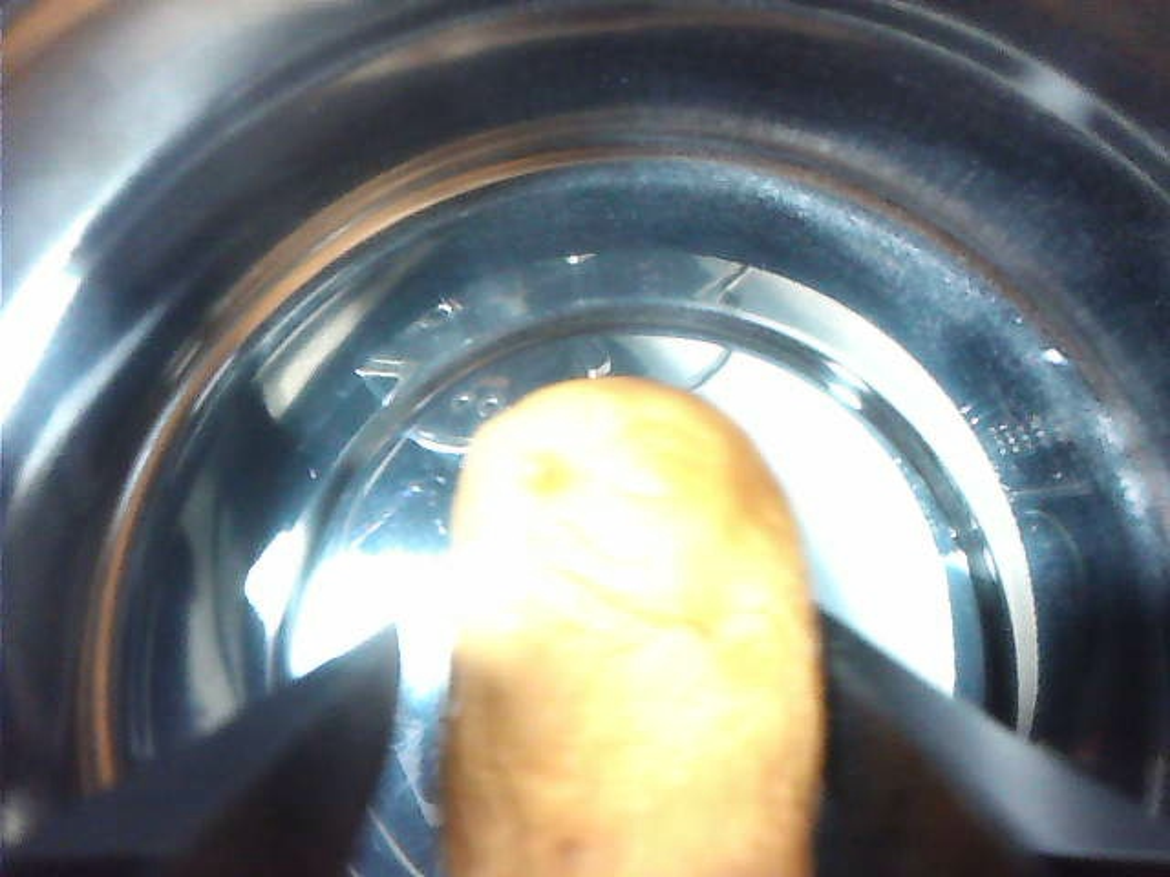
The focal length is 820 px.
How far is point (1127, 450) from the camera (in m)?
0.125
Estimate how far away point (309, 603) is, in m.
0.154
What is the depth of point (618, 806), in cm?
8.7
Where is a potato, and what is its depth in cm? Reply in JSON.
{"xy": [631, 623], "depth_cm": 9.3}
